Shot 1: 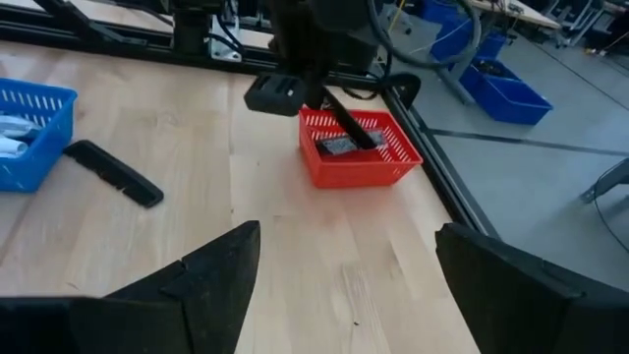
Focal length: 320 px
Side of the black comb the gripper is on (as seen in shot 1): right
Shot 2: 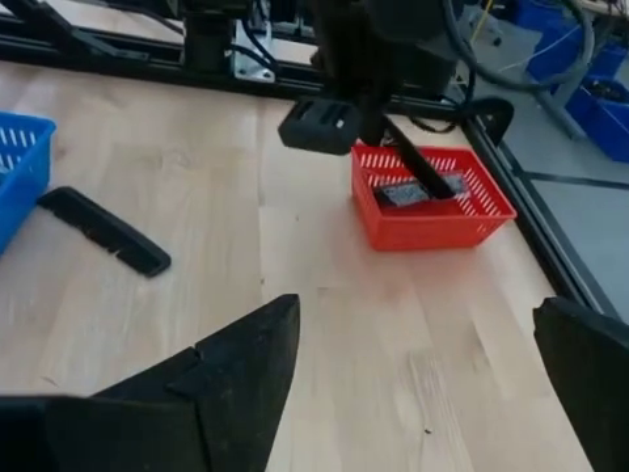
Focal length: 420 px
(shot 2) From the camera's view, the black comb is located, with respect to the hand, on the left.
